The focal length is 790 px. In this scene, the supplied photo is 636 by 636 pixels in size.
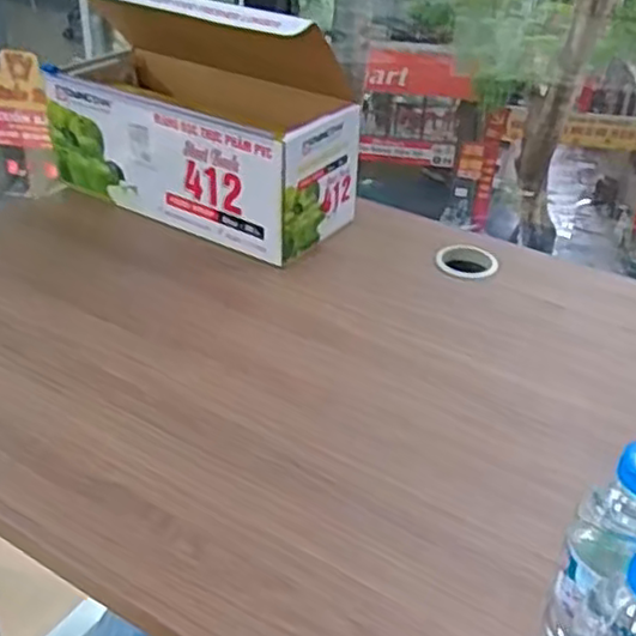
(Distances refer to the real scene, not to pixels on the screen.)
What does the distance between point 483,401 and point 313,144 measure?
317 mm

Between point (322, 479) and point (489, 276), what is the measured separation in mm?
349

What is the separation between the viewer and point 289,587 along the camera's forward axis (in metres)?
0.519

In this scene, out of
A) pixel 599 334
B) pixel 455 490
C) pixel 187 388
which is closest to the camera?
pixel 455 490

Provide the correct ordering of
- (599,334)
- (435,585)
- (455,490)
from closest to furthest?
(435,585)
(455,490)
(599,334)

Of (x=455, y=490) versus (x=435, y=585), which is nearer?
(x=435, y=585)

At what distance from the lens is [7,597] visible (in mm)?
1512

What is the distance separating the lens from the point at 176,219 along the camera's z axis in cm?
91.1

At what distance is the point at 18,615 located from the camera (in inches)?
59.56

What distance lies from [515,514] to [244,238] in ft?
1.390

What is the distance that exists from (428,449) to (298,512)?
0.125m

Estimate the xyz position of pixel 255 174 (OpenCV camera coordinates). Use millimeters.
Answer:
(-63, -146, 804)

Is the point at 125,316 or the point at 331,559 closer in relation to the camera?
the point at 331,559

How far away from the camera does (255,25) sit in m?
0.765

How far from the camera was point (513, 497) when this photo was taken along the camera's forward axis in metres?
0.590

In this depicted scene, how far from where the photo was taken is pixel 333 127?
32.73 inches

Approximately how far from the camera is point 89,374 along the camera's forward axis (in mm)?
637

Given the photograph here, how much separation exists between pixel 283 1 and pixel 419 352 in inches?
22.71

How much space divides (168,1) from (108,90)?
13.8cm

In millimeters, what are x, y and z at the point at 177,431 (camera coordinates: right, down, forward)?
(-107, 87, 611)

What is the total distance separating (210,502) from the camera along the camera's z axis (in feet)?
1.861

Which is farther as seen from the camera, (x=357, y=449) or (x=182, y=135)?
(x=182, y=135)

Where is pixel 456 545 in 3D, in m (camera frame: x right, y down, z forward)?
(0.095, 0.156, 0.550)
